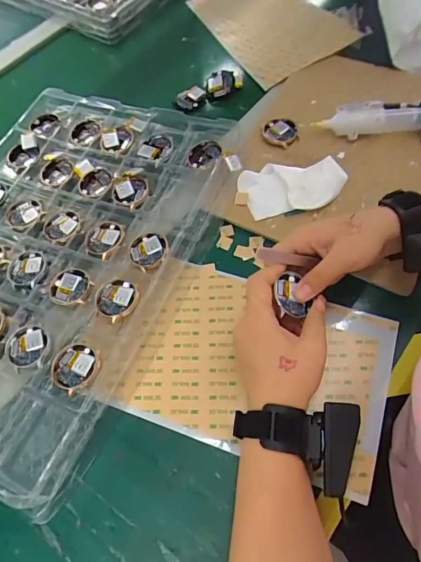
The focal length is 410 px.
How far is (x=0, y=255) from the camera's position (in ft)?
1.537

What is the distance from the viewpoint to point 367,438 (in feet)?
1.176

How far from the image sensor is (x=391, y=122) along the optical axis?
50.3cm

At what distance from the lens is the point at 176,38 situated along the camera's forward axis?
722 mm

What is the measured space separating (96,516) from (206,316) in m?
0.204

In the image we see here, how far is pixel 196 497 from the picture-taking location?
34.7cm

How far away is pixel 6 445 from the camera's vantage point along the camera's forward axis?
1.212 feet

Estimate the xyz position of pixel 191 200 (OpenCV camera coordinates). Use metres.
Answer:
(-0.022, -0.097, 0.493)

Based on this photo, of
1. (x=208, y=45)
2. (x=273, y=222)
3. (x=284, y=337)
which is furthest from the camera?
(x=208, y=45)

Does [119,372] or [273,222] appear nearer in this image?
[119,372]

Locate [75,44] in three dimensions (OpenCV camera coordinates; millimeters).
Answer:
(-236, -413, 715)

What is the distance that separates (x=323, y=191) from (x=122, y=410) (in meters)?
0.322

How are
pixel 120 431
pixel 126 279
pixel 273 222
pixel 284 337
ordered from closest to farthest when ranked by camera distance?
pixel 284 337
pixel 120 431
pixel 126 279
pixel 273 222

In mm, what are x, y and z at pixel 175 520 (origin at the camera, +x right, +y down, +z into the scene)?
(-29, 199, 340)

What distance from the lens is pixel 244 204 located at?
0.477 metres

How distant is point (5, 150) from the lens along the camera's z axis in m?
0.545

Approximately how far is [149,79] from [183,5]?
14.1 centimetres

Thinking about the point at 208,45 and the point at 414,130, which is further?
the point at 208,45

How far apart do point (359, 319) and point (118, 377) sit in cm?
24.6

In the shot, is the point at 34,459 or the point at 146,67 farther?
the point at 146,67

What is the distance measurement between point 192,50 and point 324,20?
8.52 inches

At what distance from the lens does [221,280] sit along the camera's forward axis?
1.461ft

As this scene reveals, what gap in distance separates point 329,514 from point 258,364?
135mm
